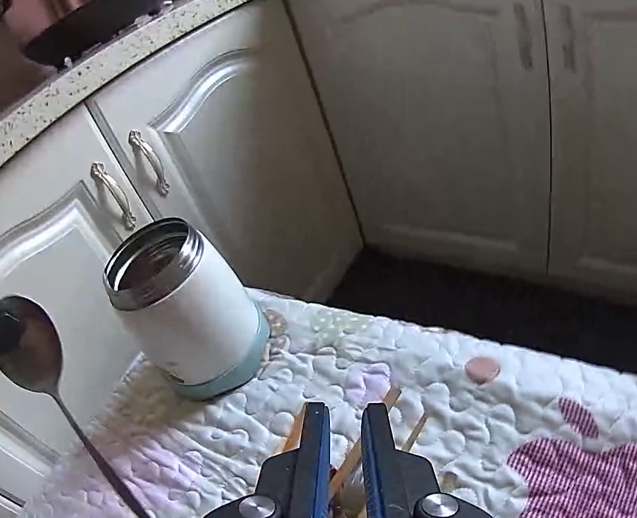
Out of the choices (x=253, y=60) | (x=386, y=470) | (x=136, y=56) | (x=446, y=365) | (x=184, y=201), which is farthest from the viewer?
(x=253, y=60)

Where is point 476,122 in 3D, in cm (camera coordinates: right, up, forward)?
(28.0, 24.9, 75.9)

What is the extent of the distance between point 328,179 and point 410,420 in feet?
2.449

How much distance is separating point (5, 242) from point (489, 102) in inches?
29.70

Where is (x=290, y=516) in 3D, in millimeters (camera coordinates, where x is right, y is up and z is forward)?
(-6, -47, 75)

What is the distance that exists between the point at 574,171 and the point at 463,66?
10.56 inches

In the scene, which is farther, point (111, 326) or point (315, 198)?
point (315, 198)

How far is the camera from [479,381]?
0.299 metres

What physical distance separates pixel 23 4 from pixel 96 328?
1.764ft

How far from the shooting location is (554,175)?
74.2 centimetres

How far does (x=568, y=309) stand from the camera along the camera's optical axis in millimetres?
883

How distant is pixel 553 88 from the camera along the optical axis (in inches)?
24.82

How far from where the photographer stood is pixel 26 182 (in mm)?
456

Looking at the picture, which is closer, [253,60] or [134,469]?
[134,469]

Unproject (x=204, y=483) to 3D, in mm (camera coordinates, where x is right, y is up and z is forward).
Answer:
(-88, -168, 307)

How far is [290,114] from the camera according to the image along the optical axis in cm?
84.7

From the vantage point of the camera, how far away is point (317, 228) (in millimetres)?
984

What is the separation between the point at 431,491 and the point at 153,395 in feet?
1.201

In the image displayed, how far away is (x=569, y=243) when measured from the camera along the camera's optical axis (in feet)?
2.692

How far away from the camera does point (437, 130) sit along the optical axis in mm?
819

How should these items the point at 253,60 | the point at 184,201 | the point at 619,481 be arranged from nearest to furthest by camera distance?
the point at 619,481, the point at 184,201, the point at 253,60

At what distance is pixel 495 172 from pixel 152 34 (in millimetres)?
637

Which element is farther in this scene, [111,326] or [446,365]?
[111,326]
